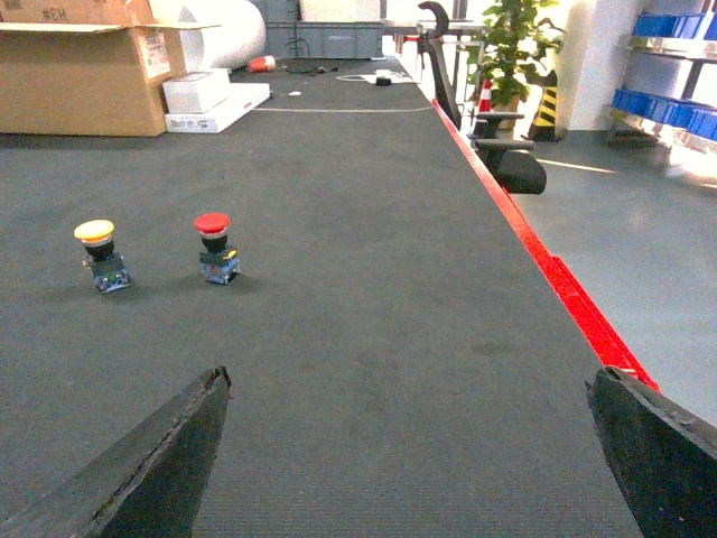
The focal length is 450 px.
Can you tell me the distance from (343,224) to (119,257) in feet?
1.036

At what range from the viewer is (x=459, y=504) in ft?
1.004

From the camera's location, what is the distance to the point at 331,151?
1033mm

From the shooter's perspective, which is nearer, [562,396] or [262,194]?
[562,396]

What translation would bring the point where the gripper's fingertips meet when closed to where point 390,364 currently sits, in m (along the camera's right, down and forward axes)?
(0.014, 0.057, 0.320)

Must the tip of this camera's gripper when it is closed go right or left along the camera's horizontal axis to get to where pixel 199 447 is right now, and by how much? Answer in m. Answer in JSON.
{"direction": "left", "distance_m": 0.041}

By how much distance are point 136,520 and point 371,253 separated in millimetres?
556

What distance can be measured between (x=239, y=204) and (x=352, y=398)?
1.603 ft

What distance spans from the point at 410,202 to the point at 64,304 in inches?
20.80

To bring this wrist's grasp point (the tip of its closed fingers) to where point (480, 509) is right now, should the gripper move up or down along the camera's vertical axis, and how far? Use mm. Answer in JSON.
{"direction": "down", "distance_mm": 134}

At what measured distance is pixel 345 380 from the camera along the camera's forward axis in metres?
0.403

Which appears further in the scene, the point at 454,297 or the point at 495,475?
the point at 454,297

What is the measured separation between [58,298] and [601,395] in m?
0.573

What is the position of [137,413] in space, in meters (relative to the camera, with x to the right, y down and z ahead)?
(-0.188, 0.110, 0.369)

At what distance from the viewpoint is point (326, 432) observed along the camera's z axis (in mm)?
355

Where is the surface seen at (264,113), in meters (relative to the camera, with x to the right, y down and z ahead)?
(-0.310, -0.512, 1.386)

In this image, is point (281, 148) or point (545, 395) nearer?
point (545, 395)

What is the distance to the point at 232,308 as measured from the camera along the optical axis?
0.495m

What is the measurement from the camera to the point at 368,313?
493 millimetres

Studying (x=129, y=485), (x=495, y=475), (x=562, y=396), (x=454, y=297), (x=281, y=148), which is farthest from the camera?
(x=281, y=148)

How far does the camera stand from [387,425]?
1.183 feet

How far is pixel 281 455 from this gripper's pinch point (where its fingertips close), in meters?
0.270

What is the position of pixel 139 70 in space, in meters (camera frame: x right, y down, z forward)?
(-0.528, -0.490, 1.046)

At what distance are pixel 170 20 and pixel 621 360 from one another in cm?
134.6

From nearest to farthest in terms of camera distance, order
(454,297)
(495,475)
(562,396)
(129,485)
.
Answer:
1. (129,485)
2. (495,475)
3. (562,396)
4. (454,297)

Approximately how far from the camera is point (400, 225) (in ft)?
2.294

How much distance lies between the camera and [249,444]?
0.345m
